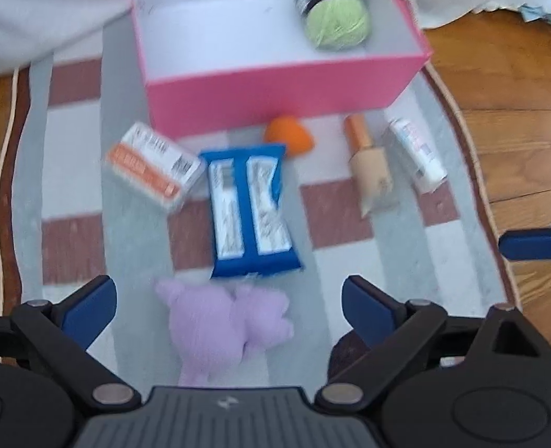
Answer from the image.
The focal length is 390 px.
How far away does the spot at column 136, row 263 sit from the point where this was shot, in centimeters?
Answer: 35.3 cm
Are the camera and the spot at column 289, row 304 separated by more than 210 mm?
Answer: Yep
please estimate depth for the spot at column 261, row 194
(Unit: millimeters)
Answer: 367 mm
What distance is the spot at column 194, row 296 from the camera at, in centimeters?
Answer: 33.2 cm
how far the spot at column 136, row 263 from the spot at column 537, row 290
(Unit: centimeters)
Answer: 48.5 cm
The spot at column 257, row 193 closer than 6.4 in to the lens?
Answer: Nope
